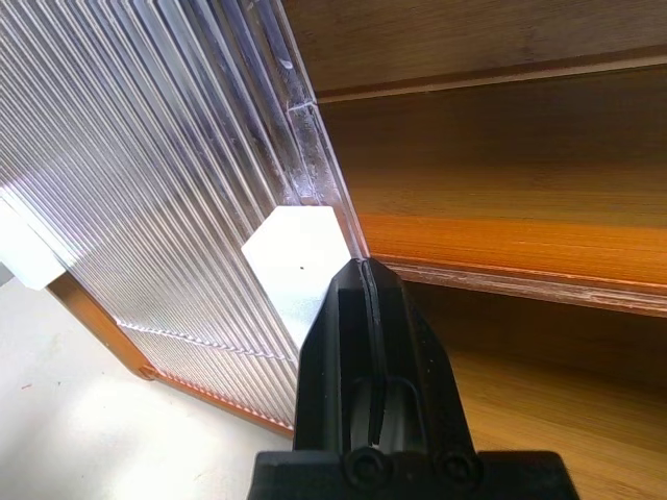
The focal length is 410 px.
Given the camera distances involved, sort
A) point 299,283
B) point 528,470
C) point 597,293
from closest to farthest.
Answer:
point 528,470 → point 299,283 → point 597,293

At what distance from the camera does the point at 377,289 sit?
9.1 cm

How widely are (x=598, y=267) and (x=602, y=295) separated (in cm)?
1.5

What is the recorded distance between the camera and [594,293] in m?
0.217

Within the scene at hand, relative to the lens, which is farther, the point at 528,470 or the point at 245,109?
the point at 245,109

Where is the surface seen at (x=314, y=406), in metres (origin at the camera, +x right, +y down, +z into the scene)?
(-0.002, 0.027, 0.070)

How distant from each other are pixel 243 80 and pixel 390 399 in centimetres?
8.2

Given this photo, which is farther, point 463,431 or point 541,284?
point 541,284

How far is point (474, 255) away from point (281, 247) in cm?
15.9

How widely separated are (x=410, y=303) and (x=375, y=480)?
0.039 meters

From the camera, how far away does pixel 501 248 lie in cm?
23.7

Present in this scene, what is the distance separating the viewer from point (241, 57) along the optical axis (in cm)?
9.9

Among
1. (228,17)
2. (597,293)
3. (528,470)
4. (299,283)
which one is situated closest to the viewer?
(528,470)

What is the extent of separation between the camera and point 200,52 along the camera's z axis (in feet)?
0.348

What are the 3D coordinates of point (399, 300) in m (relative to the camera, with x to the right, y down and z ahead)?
(0.015, 0.011, 0.088)

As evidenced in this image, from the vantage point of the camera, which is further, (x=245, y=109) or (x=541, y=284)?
(x=541, y=284)

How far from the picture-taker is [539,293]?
233mm

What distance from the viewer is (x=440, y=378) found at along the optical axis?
0.236ft

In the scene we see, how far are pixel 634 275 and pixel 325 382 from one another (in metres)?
0.207

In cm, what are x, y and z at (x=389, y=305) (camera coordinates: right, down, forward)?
(1.3, 1.2, 8.7)

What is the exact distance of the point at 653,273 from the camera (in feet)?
0.663

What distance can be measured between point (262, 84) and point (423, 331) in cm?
6.9

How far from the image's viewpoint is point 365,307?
0.086 m
